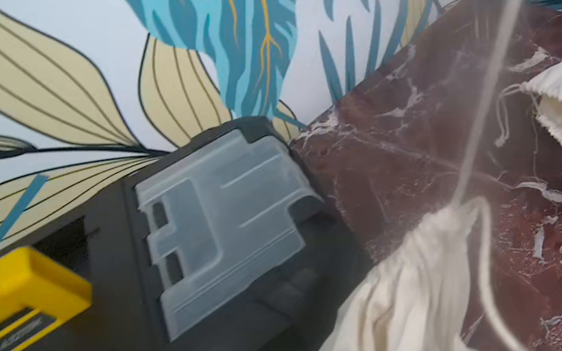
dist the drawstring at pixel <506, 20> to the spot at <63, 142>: 0.596 meters
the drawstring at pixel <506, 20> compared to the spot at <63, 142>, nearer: the spot at <63, 142>
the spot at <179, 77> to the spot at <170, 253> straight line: 0.272 meters
